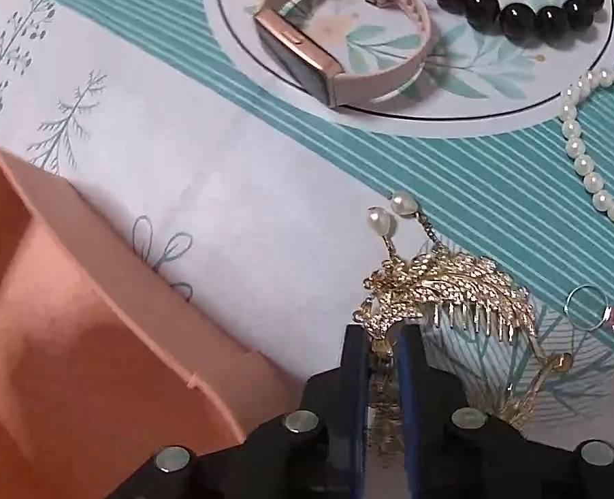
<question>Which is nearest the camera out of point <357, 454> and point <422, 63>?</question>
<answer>point <357, 454></answer>
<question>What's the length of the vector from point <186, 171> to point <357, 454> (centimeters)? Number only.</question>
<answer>12.0</answer>
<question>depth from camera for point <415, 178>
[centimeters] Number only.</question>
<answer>14.0</answer>
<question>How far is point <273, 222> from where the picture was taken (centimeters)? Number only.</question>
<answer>14.6</answer>
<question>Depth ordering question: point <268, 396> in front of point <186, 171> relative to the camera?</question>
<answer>Yep</answer>
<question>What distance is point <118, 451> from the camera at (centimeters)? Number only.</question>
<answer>14.4</answer>
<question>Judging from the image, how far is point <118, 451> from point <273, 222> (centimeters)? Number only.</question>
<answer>11.3</answer>
